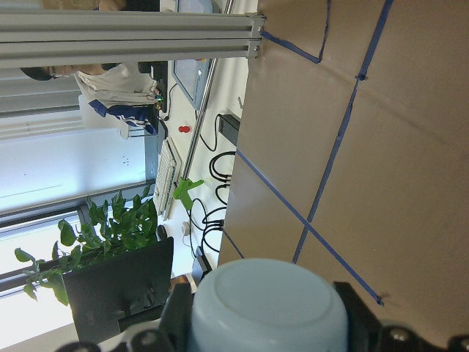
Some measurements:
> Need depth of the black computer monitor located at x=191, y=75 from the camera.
944 millimetres.
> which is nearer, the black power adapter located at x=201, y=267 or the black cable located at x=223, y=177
The black cable.
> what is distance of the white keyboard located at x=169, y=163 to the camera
1256 millimetres.
